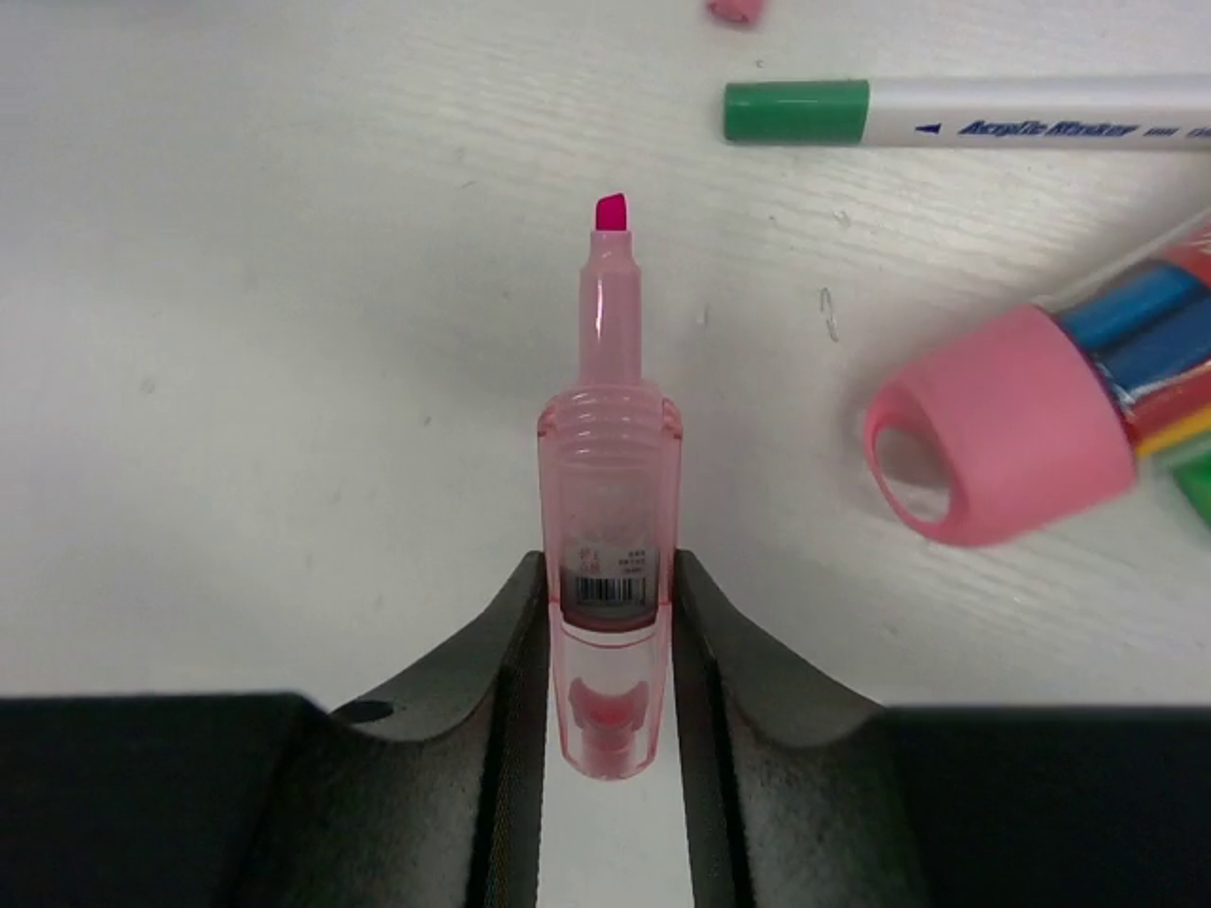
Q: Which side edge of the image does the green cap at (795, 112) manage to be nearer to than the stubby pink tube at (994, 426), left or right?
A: left
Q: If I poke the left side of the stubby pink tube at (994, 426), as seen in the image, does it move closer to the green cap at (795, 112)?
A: no
